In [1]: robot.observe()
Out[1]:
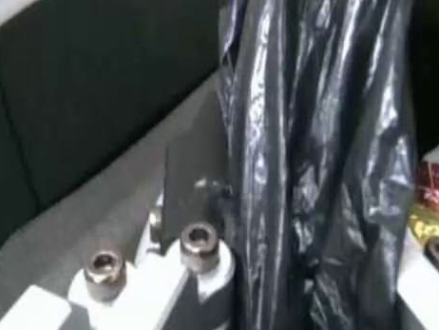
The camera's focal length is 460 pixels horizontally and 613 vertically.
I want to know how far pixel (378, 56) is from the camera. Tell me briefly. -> The depth is 0.094 metres.
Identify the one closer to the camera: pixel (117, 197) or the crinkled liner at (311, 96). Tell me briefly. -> the crinkled liner at (311, 96)
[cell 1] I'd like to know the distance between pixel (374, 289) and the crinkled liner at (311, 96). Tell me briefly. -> Best guess: 0.030 metres.
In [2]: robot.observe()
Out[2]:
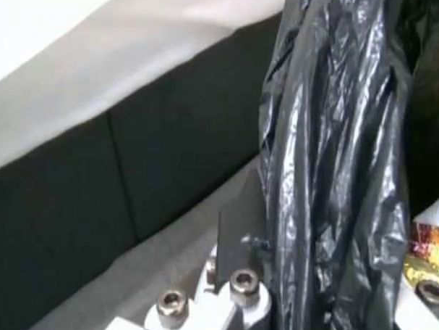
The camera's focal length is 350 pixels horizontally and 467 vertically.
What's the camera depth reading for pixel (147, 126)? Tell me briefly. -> 0.279 metres from the camera.
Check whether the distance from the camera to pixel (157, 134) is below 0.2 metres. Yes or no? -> No.
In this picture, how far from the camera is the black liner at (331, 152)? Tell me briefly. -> Depth: 0.095 metres.
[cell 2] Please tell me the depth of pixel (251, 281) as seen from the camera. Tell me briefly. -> Looks like 0.094 metres.
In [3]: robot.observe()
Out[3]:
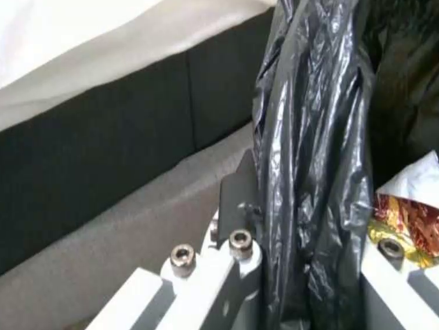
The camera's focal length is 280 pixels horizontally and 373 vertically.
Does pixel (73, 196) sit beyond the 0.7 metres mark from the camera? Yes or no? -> No.
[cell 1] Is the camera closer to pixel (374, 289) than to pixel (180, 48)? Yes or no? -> Yes.
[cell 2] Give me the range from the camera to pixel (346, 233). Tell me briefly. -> 0.089 metres, roughly.
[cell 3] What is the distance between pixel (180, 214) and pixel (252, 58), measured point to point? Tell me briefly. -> Somewhere around 0.180 metres.
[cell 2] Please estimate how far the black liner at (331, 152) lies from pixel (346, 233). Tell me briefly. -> Straight line: 0.017 metres.
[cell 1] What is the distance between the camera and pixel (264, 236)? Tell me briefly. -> Pixel (264, 236) sits about 0.093 metres away.
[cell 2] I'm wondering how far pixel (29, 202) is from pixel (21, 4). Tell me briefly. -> I'd say 0.129 metres.
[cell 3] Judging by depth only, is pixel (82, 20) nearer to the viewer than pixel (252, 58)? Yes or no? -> Yes.
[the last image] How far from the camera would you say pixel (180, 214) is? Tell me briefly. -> Maybe 0.370 metres.
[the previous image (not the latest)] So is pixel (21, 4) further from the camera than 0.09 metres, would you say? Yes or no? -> Yes.
